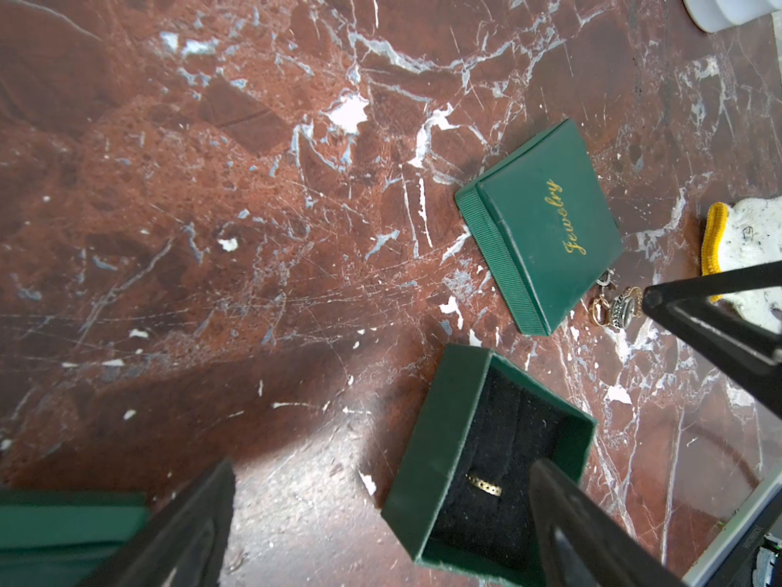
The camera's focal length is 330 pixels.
Input: Moving forward 5 centimetres along where it's aimed, does the hand stay short of the bigger green Jewelry box at (x=534, y=206)?
Output: yep
Input: Operator here: in the gripper camera, should I jog up or down to aim at the bigger green Jewelry box at (x=534, y=206)?
Output: up
Input: left/right distance from the fingertips to the bigger green Jewelry box at (x=534, y=206)
Answer in centimeters. Write numbers in words.
Output: right by eight centimetres
